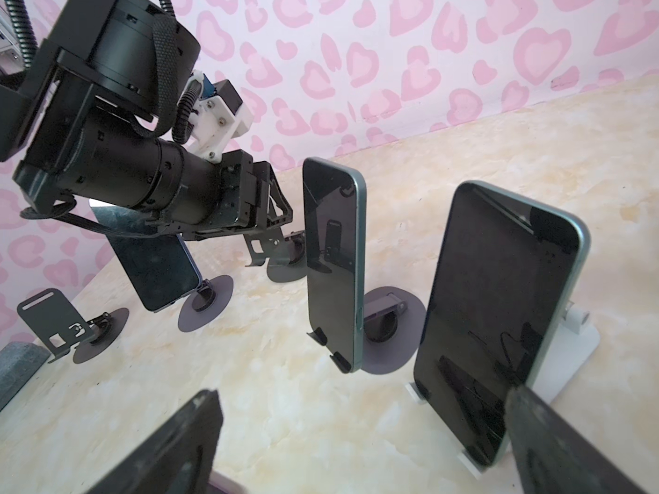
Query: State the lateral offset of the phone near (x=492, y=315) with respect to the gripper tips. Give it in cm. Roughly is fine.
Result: 7 centimeters right.
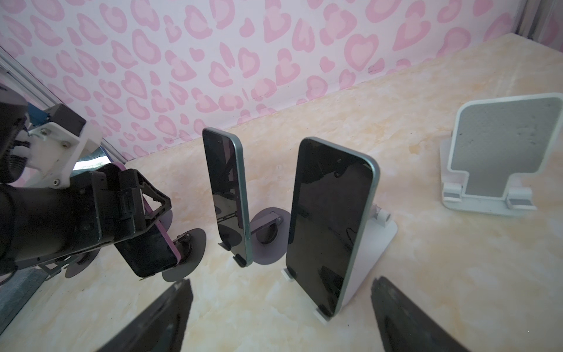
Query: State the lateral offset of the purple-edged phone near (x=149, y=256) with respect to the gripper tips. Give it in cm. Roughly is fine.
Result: 17 centimeters left.
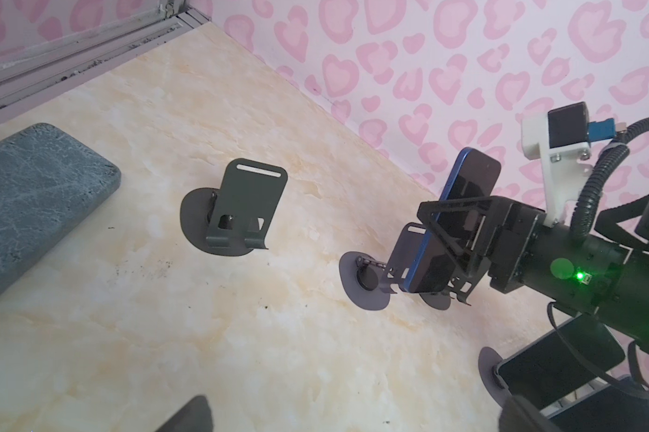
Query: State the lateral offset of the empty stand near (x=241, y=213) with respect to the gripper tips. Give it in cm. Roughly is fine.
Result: 10 centimeters left.
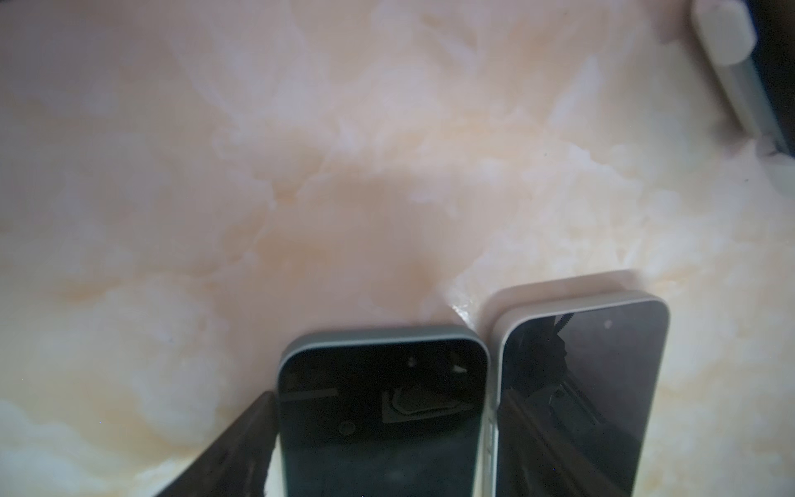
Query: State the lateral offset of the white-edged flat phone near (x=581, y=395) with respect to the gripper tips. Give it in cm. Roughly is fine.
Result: 8 centimeters right.
